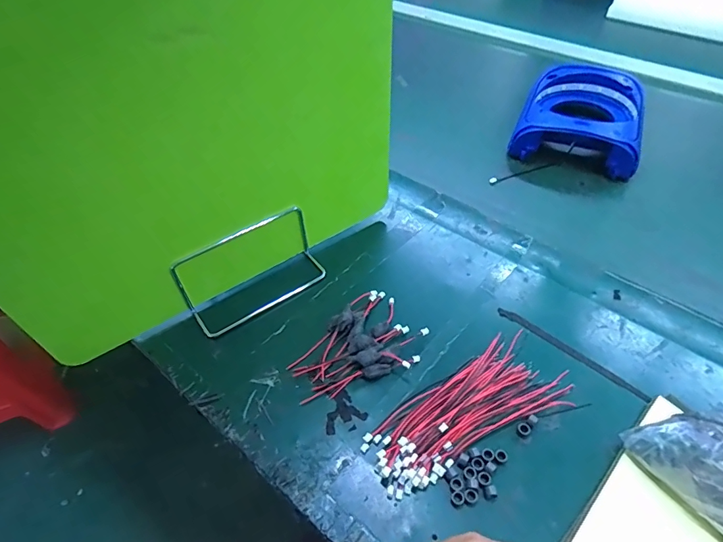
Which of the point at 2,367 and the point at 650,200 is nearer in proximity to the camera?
the point at 650,200

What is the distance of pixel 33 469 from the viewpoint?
100.6 centimetres

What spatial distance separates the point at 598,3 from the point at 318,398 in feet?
3.384

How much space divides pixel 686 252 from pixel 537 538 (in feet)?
1.306

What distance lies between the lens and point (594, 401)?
0.397 meters

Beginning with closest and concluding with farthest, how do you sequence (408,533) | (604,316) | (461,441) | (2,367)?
(408,533) < (461,441) < (604,316) < (2,367)

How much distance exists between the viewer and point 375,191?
0.538 m

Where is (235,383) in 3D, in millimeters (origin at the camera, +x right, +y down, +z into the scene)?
(-121, 108, 412)

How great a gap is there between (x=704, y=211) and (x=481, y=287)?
34.7cm

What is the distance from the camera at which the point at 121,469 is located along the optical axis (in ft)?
3.391

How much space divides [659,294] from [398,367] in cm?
30.2

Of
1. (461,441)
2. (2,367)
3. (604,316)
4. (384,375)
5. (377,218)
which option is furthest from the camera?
(2,367)

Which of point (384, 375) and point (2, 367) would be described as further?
point (2, 367)

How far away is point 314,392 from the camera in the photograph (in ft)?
1.328

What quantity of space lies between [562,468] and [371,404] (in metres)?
0.167

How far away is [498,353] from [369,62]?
1.000ft

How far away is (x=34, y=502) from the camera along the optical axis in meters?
0.986

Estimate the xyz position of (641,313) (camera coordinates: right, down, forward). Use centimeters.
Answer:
(29.3, 4.5, 45.8)

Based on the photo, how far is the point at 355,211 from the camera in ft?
1.792

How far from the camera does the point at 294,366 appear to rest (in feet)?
1.382

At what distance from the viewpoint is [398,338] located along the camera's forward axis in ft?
1.434

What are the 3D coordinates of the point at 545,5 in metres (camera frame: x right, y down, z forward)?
(0.434, -0.625, 1.036)

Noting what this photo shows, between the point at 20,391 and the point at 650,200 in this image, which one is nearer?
the point at 650,200
